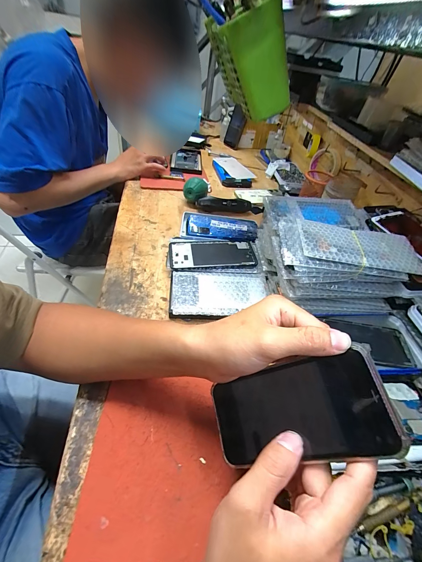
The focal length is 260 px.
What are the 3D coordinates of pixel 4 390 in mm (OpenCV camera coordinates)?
(-344, 182, 427)

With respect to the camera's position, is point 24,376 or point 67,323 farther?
point 24,376

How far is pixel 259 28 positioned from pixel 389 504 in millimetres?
544

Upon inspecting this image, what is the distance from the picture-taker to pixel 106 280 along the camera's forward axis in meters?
0.440

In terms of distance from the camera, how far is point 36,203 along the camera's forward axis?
1.781 ft

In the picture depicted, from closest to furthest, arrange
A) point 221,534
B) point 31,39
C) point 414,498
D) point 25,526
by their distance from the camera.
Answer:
point 221,534, point 414,498, point 25,526, point 31,39

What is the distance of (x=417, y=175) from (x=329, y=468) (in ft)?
1.372

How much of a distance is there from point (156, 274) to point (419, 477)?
0.442m

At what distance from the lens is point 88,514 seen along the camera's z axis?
0.233 metres

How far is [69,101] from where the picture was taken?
0.525 meters

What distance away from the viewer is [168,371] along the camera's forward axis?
25.4 cm

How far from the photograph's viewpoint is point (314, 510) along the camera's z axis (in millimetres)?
165

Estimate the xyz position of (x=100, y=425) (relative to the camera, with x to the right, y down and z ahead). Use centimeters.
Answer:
(-12.4, 16.2, 28.6)

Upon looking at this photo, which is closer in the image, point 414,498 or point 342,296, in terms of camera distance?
point 414,498

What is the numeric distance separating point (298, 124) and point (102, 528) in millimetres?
1053

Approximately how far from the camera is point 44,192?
536 mm

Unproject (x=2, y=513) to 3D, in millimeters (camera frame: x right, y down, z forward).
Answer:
(-268, 299, 329)

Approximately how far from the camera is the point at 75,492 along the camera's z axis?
0.247 metres

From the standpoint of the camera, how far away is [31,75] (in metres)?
0.461

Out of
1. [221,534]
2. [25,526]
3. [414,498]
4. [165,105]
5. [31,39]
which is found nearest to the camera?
[221,534]

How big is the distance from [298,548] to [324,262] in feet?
0.921

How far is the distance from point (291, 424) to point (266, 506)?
0.196ft

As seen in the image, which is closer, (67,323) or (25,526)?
(67,323)
